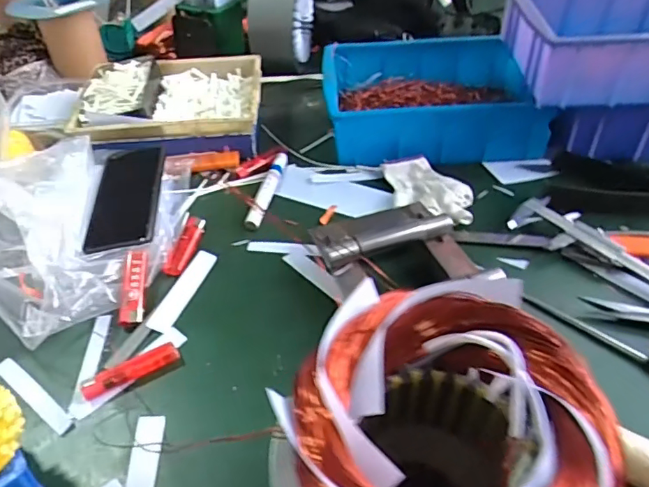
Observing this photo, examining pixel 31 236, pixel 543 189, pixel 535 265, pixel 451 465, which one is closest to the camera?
pixel 451 465

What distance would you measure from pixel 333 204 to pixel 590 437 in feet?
1.523

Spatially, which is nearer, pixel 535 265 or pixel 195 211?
pixel 535 265

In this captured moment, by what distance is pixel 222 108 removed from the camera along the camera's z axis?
0.741 m

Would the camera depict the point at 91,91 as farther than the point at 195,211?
Yes

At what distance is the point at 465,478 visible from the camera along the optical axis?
34.0 centimetres

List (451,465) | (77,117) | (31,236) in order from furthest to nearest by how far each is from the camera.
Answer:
1. (77,117)
2. (31,236)
3. (451,465)

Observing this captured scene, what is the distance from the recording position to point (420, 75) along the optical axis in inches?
32.09

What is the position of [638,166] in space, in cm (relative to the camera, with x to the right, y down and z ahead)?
(40.2, -9.9, 68.2)

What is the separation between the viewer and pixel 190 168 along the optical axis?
68.4 cm

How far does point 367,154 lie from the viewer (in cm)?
68.1

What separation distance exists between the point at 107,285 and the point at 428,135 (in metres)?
0.414

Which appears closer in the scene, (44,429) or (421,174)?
(44,429)

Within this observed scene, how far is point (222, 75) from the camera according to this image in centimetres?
80.7

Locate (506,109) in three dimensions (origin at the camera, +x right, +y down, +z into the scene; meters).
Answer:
(0.221, -0.163, 0.646)

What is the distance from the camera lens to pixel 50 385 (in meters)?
0.470

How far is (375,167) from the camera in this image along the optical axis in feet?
2.275

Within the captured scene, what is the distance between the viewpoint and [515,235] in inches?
23.61

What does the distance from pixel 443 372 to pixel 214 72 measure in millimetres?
662

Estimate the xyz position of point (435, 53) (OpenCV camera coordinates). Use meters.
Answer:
(0.163, -0.281, 0.786)

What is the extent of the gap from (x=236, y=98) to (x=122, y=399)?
462mm

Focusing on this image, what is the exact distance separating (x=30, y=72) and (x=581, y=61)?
809 mm

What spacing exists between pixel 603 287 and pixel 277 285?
0.332 m
